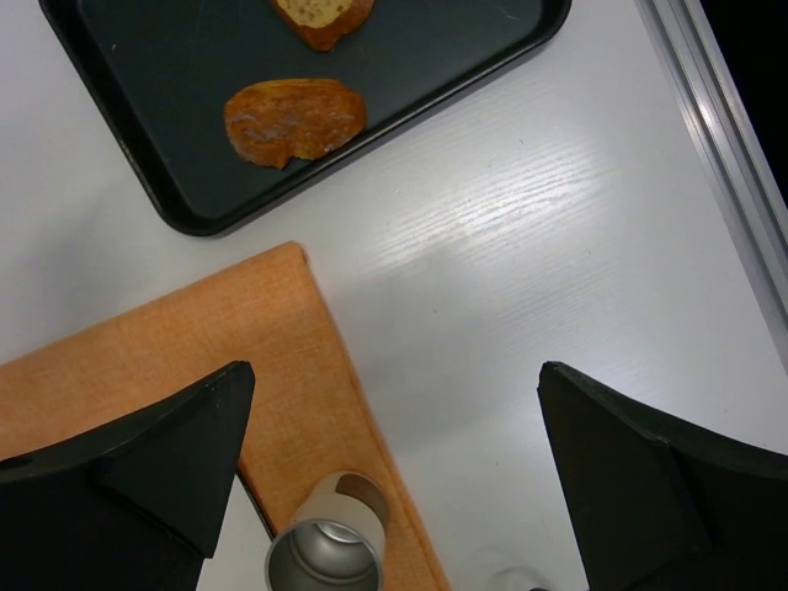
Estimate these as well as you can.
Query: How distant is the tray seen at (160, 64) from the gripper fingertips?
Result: 35.8 centimeters
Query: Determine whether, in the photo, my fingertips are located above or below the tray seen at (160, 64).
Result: below
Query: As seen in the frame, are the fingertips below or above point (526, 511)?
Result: above
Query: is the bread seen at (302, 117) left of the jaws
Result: yes
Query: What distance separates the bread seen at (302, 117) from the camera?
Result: 34.7 centimeters
